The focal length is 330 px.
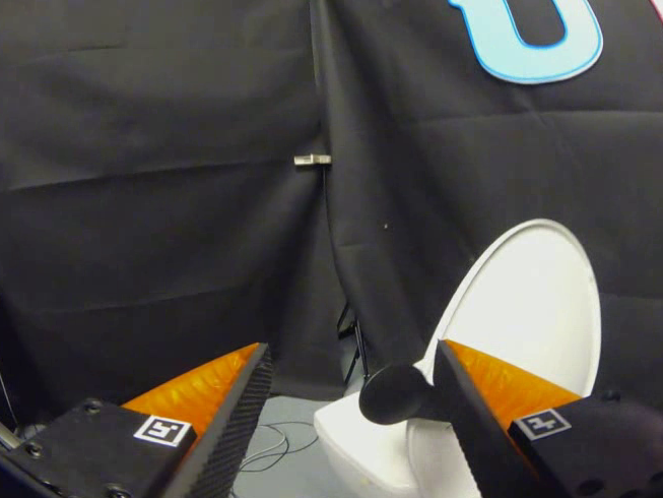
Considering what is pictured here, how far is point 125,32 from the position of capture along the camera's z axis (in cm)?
57.8

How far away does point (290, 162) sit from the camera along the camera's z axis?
96.8cm

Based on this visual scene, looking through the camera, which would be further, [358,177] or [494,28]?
[358,177]

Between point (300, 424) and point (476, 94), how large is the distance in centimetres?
153.8

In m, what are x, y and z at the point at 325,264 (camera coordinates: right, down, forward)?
(-0.021, 0.061, 1.116)

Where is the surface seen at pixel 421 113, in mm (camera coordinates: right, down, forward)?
(233, -401, 774)

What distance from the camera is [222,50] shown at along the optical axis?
757 millimetres

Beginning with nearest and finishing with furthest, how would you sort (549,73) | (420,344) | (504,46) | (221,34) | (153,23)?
(549,73) → (504,46) → (153,23) → (221,34) → (420,344)

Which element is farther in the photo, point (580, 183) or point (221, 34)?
point (221, 34)

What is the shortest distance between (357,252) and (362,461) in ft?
2.695

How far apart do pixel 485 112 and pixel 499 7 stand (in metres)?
0.302

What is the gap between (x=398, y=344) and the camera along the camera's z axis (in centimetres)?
115.3

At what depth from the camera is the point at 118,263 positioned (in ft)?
2.441

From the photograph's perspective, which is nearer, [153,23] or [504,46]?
[504,46]

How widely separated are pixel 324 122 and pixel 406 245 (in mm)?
522

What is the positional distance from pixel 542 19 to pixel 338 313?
1.156 m

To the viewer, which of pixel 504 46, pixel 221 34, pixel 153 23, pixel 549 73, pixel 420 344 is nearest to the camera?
pixel 549 73

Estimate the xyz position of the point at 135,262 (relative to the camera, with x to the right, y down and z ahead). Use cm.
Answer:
(-51.8, 5.4, 77.4)

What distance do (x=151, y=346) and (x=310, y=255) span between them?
2.035 ft

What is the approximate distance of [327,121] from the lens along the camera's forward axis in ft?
3.214

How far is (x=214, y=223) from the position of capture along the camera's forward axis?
88.1cm

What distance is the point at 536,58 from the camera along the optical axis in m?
0.472

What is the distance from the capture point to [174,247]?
2.716 feet
